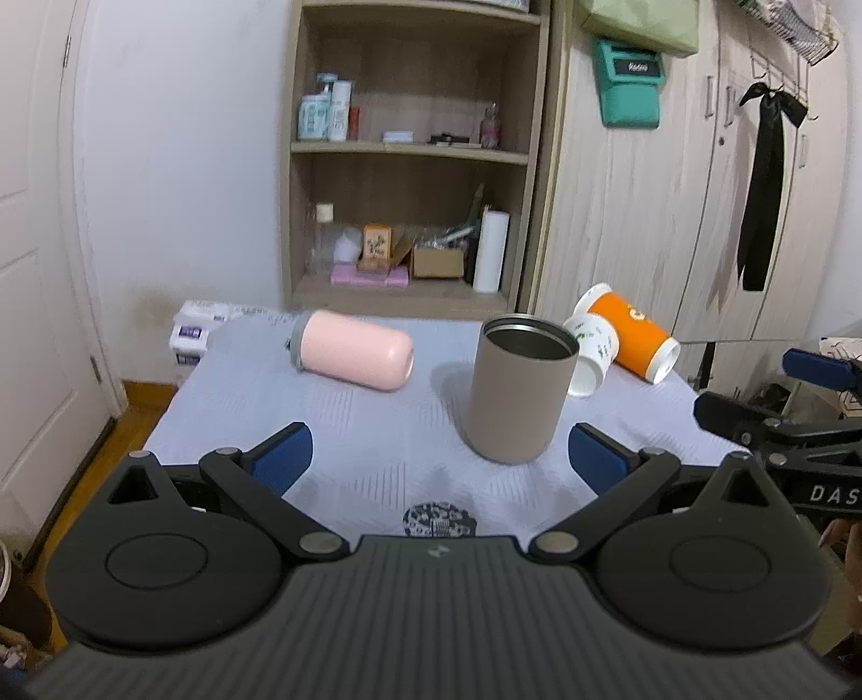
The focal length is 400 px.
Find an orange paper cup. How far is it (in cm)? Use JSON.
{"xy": [647, 351], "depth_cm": 43.3}
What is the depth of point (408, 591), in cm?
4.9
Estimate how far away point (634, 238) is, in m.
0.748
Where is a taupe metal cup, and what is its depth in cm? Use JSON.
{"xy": [528, 412], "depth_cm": 28.0}
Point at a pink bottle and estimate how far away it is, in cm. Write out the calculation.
Pixel: (348, 348)
Edge pixels: (291, 335), (412, 365)
Size in pixels = √((412 − 291)² + (365 − 335)²) = 125 px
Actual size ≈ 12.4 cm
Distance = focal length × actual size / size in pixels = 400 × 12.4 / 125 = 39.7 cm
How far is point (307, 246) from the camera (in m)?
0.885
